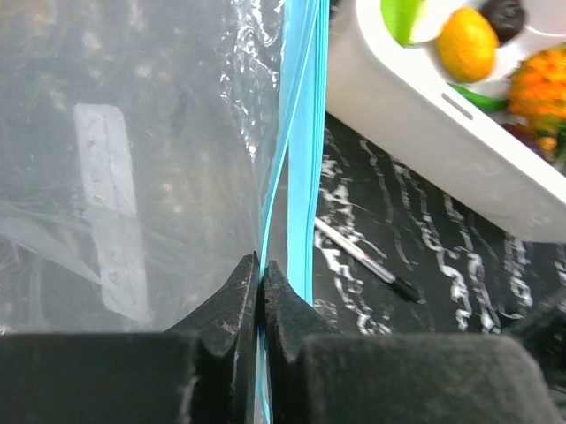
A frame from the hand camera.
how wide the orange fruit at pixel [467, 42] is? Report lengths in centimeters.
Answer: approximately 8.2 cm
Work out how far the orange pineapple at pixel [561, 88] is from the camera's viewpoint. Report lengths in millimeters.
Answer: approximately 424 mm
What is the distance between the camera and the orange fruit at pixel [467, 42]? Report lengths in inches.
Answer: approximately 17.5 in
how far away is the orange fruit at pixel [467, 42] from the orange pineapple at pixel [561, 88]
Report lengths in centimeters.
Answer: approximately 11.5 cm
